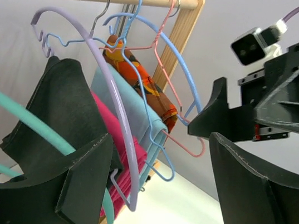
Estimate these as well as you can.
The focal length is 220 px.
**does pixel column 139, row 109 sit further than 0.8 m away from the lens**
nope

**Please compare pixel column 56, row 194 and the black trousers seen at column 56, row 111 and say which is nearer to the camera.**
pixel column 56, row 194

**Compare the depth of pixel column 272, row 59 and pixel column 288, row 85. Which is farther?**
pixel column 272, row 59

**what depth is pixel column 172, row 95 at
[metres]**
0.78 m

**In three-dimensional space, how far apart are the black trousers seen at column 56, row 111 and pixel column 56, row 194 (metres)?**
0.30 m

